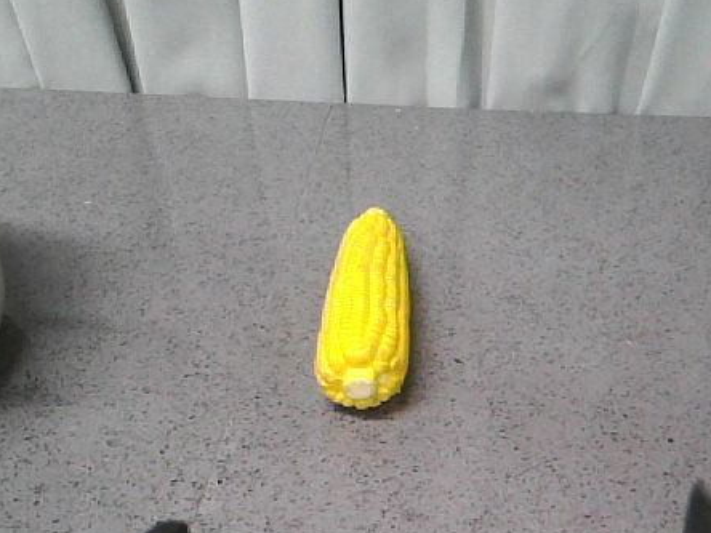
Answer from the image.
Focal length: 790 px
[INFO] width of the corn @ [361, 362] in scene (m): 0.048
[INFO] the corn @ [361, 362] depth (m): 0.403
